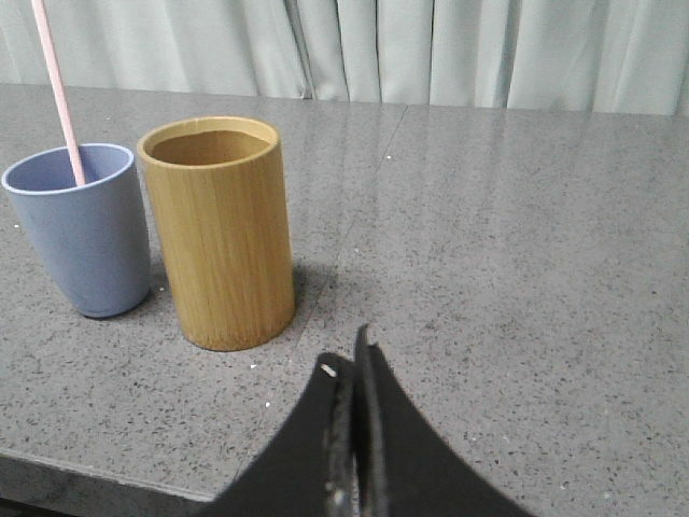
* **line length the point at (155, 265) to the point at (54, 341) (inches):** 3.9
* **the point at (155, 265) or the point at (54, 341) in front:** point at (54, 341)
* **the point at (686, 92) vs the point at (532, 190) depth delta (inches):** 6.3
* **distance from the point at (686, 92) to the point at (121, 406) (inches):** 29.6
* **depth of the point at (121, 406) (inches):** 12.2
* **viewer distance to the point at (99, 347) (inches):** 13.9
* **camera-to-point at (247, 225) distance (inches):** 12.0
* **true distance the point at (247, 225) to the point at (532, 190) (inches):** 13.4
